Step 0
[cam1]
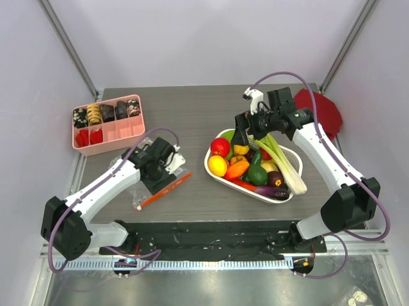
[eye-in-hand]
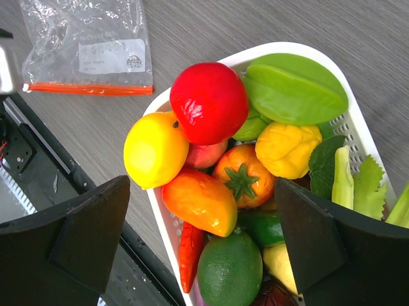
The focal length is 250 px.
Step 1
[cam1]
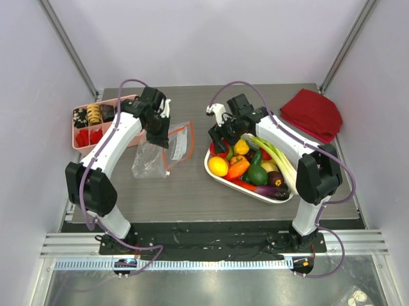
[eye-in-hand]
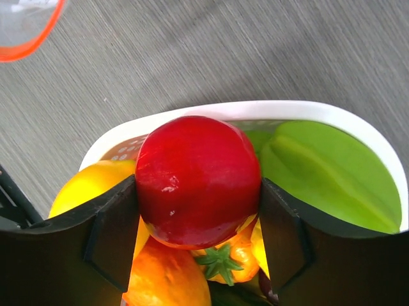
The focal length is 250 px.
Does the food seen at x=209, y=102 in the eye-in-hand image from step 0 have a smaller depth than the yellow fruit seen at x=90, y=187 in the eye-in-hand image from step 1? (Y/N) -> N
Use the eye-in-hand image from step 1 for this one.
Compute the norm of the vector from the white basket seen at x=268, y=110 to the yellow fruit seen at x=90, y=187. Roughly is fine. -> 5 in
